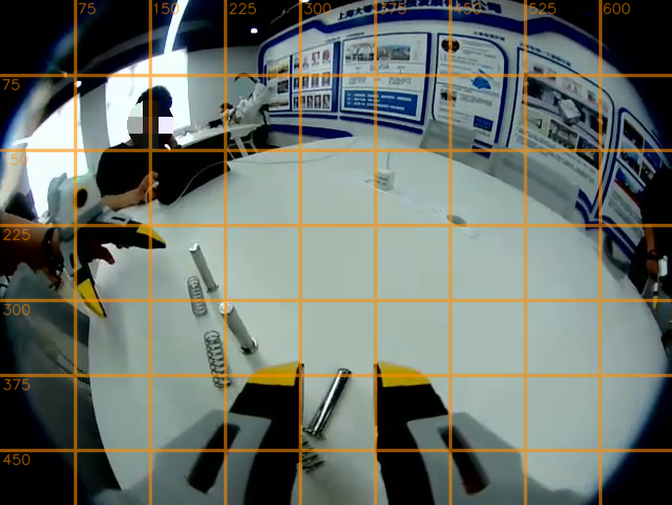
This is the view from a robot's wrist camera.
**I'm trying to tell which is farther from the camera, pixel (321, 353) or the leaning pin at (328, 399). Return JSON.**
{"estimate": "pixel (321, 353)"}

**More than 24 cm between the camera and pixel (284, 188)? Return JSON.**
{"estimate": true}

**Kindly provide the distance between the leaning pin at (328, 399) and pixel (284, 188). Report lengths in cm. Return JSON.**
{"estimate_cm": 39.8}

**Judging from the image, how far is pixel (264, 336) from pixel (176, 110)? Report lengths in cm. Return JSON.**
{"estimate_cm": 450.4}

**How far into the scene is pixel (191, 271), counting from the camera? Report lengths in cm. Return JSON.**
{"estimate_cm": 23.9}

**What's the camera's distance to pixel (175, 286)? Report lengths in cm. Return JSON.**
{"estimate_cm": 21.8}

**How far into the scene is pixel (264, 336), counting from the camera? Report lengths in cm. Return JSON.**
{"estimate_cm": 18.2}

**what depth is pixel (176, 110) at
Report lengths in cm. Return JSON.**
{"estimate_cm": 242.9}

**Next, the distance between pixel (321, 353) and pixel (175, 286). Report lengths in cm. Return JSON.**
{"estimate_cm": 19.8}

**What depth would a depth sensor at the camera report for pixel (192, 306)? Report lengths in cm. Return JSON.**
{"estimate_cm": 19.5}

